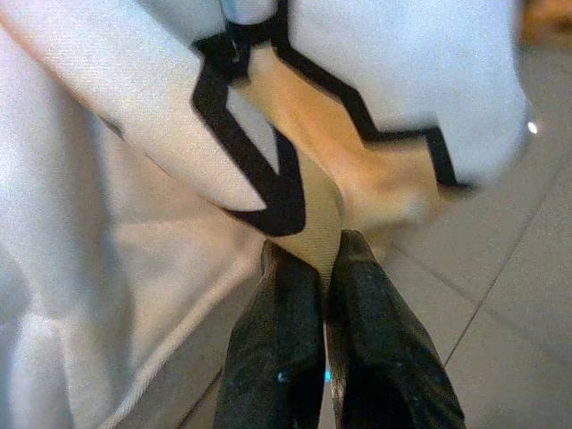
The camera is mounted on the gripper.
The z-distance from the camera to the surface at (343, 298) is 6.8 cm.
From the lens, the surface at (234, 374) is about 6.0 cm away.
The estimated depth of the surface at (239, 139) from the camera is 6.2 cm.
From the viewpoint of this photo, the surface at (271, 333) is 6.1 cm away.
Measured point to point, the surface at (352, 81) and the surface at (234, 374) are 6.2 cm apart.
